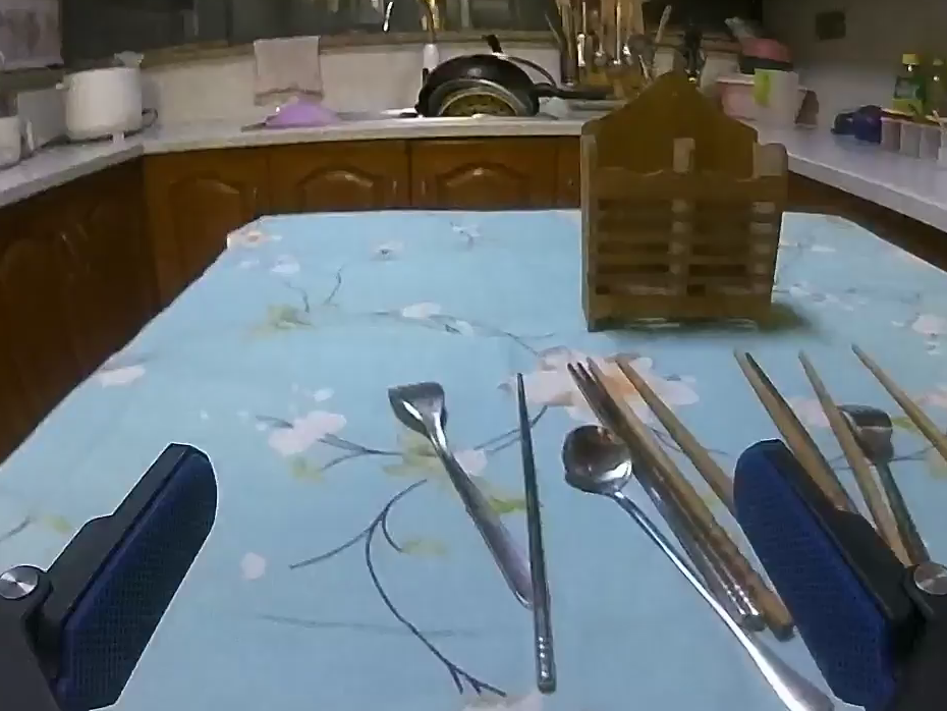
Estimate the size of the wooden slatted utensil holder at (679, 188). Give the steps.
True span ≈ 18.3 cm
Edges: (682, 74), (686, 319)
Span in pixels = √((686 - 682)² + (319 - 74)²) = 245 px
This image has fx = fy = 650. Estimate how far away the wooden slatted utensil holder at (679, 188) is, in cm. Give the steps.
Depth = focal length · true span / span in pixels = 650 · 18.3 / 245 = 48.6 cm
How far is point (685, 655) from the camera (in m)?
0.188
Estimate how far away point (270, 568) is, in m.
0.235
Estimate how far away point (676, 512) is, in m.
0.267
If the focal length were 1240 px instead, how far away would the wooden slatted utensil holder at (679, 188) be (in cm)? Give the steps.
Depth = focal length · true span / span in pixels = 1240 · 18.3 / 245 = 92.6 cm
